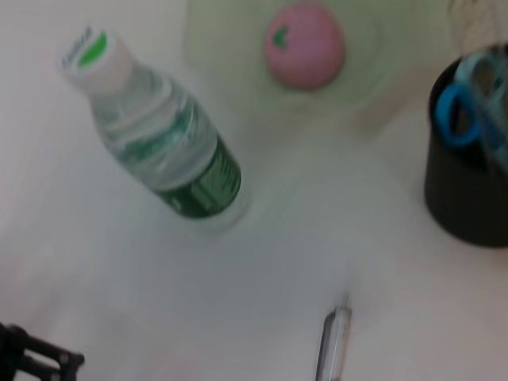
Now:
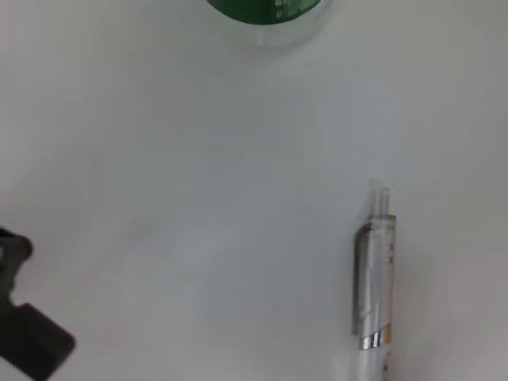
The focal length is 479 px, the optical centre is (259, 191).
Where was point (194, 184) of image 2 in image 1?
[190, 317]
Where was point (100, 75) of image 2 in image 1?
[129, 266]
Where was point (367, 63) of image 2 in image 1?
[277, 222]
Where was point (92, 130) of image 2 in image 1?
[128, 299]
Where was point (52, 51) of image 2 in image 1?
[102, 260]
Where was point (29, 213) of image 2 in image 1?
[97, 358]
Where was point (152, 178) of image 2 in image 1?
[165, 319]
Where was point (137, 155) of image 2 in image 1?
[155, 308]
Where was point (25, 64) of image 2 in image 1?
[88, 270]
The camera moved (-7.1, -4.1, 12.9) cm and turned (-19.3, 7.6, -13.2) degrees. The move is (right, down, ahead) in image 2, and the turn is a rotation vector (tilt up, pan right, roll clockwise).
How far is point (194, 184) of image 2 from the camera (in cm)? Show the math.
In image 1: (190, 317)
Lens distortion: small
Corrected for the turn = (190, 317) rotated by (19.3, -7.6, 13.2) degrees = (117, 129)
Disparity in x = 117 − 194 = -77 px
Pixels from centre = 117 − 259 = -142 px
Depth = (focal length × move right − pixels from centre × move ahead) / disparity = (479 × (-7.1) − (-142) × 12.9) / (-77) = (-3400.9 − (-1831.8)) / (-77) = -1569.1 / (-77) = 20.4 cm
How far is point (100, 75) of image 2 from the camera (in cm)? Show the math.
In image 1: (129, 266)
Lens distortion: small
Corrected for the turn = (129, 266) rotated by (19.3, -7.6, 13.2) degrees = (60, 62)
Disparity in x = 60 − 100 = -40 px
Pixels from centre = 60 − 259 = -199 px
Depth = (focal length × move right − pixels from centre × move ahead) / disparity = (479 × (-7.1) − (-199) × 12.9) / (-40) = (-3400.9 − (-2567.1)) / (-40) = -833.8 / (-40) = 20.8 cm
